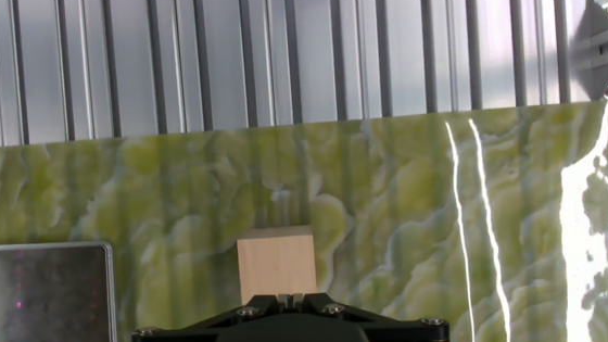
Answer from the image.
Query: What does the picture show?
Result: It's a view past a black gripper onto a shiny green marbled surface, with a pale tan block, a dark flat panel at the left and a ribbed silvery surface along the top.
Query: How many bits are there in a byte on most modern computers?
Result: Eight bits
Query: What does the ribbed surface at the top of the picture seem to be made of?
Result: Shiny metal
Query: How far into the scene is the block @ 276,263, counting from the camera, in cm?
Result: 37.9
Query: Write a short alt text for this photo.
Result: A pale block and a dark, silver-edged panel sit on a glossy green marbled surface beside ribbed metal.
Query: The scale @ 42,303 — depth, in cm?
Result: 41.3
Query: How much is the distance from the block @ 276,263 to the scale @ 42,303, in cm?
Result: 20.7
